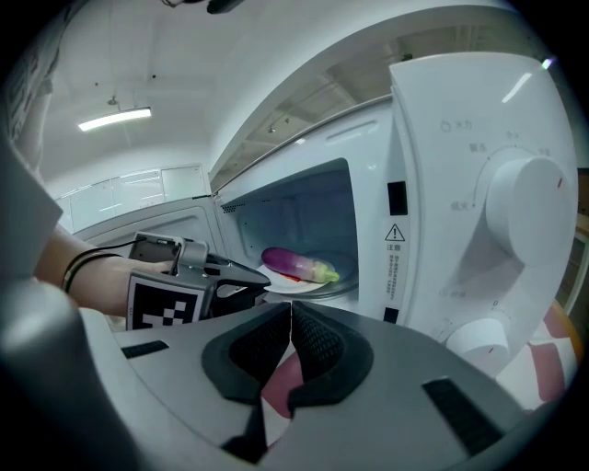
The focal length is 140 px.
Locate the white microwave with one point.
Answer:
[460, 212]

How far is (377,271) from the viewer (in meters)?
0.100

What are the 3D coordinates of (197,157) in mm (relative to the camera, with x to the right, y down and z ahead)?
(-2216, -1755, 2618)

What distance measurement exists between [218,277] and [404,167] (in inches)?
8.43

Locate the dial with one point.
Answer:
(525, 207)

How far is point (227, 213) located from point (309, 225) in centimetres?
26.4

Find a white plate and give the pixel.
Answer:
[297,285]

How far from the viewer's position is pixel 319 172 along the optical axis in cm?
12.5

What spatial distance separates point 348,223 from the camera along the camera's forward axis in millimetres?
366

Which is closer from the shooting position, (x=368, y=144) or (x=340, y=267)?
(x=368, y=144)

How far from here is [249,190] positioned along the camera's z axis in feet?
0.629

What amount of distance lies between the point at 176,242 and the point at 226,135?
2.549 meters

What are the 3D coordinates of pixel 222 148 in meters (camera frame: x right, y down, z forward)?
(-1.277, -1.532, 2.125)

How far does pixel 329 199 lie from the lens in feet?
1.275

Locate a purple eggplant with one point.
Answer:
(299, 263)

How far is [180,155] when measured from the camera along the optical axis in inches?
92.91

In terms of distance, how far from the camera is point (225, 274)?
170 mm

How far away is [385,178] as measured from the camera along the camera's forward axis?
79mm

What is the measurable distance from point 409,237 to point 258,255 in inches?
13.64

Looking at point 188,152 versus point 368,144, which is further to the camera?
point 188,152

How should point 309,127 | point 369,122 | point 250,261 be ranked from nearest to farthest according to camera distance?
point 369,122 < point 309,127 < point 250,261
